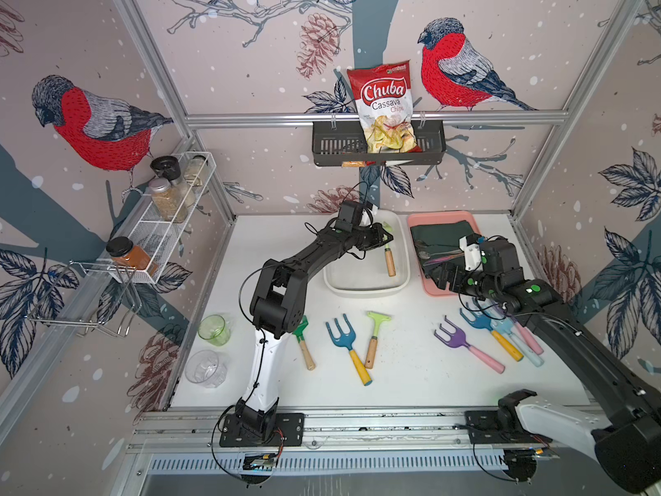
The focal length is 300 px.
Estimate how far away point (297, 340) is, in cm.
89.2
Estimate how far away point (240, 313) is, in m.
0.549
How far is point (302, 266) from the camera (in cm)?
61.2
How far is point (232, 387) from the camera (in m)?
0.808
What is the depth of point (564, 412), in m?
0.546
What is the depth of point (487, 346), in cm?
89.2
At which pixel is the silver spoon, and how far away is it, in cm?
(424, 255), 106.9 cm
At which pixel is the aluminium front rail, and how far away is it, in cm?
(326, 431), 75.7 cm
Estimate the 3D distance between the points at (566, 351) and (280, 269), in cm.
52.0
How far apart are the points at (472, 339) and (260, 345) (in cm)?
61.5
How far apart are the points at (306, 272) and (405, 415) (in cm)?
48.6
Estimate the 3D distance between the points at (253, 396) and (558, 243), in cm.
105.2
